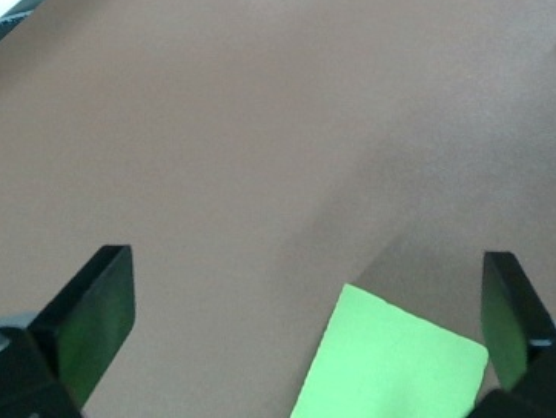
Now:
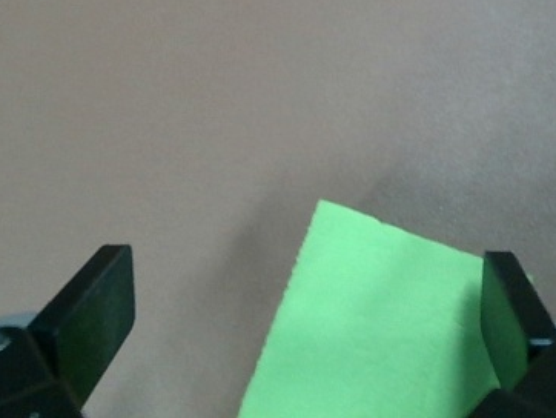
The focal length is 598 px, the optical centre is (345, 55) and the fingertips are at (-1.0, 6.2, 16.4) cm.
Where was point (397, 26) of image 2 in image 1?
[409, 118]
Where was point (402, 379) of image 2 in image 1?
out of view
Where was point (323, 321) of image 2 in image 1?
[348, 400]
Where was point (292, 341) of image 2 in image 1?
[319, 413]
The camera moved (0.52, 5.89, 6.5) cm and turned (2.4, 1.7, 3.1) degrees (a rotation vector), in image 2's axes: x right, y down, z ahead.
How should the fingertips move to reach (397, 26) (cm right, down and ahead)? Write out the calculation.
Match in image 1: (409, 118)
Lens distortion: small
With the camera's turn undone = (409, 118) rotated by (-2.4, -1.7, -3.1) degrees = (395, 140)
Shift in y = 140 - 26 = 114 px
Pixels from centre = 140 - 55 = 85 px
Depth = (focal length * move down - pixels from centre * move ahead) / shift = (598 * 5.89 - 85 * 6.5) / 114 = (3522.22 - 552.5) / 114 = 2969.72 / 114 = 26.1 cm
Right of the camera = (x - centre x) * depth / focal length = (397 - 345) * 26.1 / 598 = 2.3 cm
Down from the camera = (y - centre y) * depth / focal length = (26 - 55) * 26.1 / 598 = -1.3 cm
Offset = (right, down, depth) - fingertips = (2.3, -1.3, 26.1) - (-1.0, 6.2, 16.4) = (3.3, -7.5, 9.7) cm
If I closed now, would that point be between the fingertips? no
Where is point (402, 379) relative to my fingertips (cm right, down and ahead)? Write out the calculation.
Match in image 1: out of view, so can't triangulate
Depth: about 14.2 cm
Right of the camera = (x - centre x) * depth / focal length = (402 - 345) * 14.2 / 598 = 1.4 cm
Down from the camera = (y - centre y) * depth / focal length = (379 - 55) * 14.2 / 598 = 7.7 cm
Offset = (right, down, depth) - fingertips = (1.4, 7.7, 14.2) - (-1.0, 6.2, 16.4) = (2.4, 1.5, -2.2) cm
If I closed now, would that point be between the fingertips? maybe
